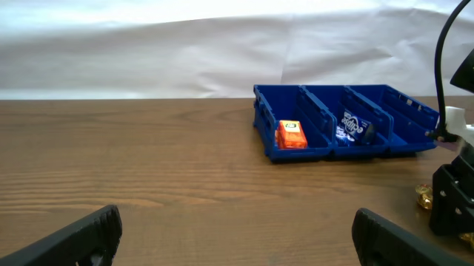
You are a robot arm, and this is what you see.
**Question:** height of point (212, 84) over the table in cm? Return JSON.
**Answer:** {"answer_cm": 4.5}

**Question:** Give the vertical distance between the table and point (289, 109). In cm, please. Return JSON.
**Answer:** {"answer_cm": 3.9}

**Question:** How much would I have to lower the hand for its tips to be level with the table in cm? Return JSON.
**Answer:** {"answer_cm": 17.4}

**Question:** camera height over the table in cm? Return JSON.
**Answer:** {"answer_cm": 25.5}

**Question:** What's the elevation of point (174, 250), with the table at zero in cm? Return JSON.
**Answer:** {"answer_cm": 0.0}

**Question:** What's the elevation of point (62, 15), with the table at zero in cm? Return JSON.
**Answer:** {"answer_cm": 18.8}

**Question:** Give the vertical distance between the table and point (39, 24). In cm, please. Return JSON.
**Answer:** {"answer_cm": 16.9}

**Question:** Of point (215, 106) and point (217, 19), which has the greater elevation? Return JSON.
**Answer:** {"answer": "point (217, 19)"}

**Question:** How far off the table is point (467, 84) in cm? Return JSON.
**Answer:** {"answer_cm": 18.8}

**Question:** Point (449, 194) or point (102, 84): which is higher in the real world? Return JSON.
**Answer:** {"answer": "point (449, 194)"}

